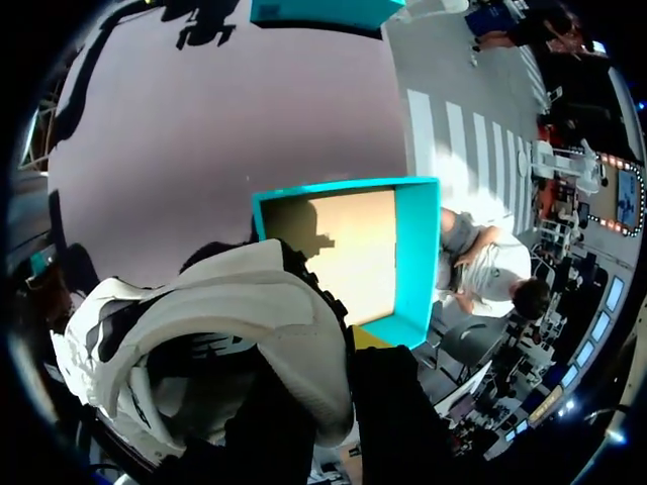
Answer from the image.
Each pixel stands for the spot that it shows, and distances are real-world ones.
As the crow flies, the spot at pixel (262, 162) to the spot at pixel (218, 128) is 11.0 cm.
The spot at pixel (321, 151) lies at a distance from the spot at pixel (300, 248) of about 19.5 cm.
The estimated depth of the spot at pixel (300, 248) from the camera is 41.7 cm.
